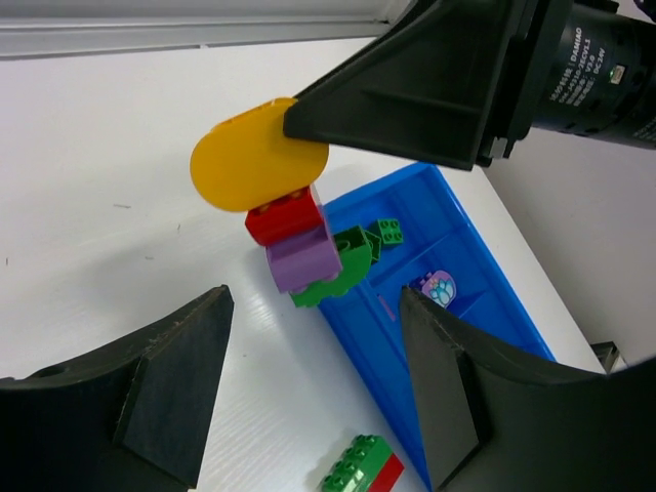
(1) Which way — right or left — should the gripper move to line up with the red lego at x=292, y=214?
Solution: Left.
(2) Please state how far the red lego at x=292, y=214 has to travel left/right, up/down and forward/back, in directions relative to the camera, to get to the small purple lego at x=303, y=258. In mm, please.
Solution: Right: 5 millimetres, down: 20 millimetres and forward: 4 millimetres.
